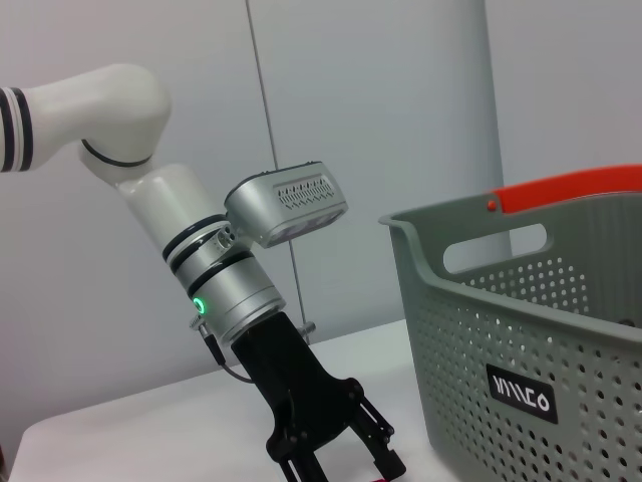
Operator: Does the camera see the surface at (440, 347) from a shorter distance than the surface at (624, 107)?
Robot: yes
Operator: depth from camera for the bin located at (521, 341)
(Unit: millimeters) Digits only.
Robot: 340
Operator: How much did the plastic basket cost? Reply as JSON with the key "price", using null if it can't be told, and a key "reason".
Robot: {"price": null, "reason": "The photo doesn't show what the basket cost."}
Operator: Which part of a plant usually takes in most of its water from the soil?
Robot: The roots usually take in most of a plant's water.
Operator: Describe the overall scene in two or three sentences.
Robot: A white and silver robot arm with a black gripper reaches down towards a white surface. To its right stands a grey-green plastic basket with small holes in its sides and a red handle. Plain, pale panels fill the background.
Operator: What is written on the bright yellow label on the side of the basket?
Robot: The label is black, not yellow.
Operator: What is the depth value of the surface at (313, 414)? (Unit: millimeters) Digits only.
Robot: 446
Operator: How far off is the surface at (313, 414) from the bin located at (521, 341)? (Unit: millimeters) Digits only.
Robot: 174
